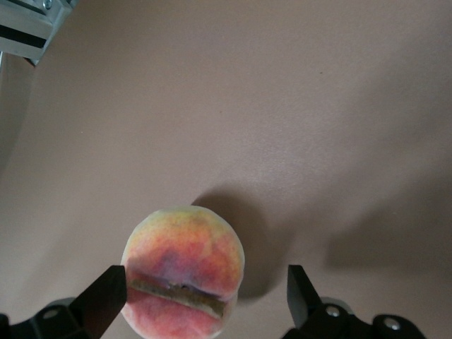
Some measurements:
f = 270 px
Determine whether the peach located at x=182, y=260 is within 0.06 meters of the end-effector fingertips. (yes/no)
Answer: Yes
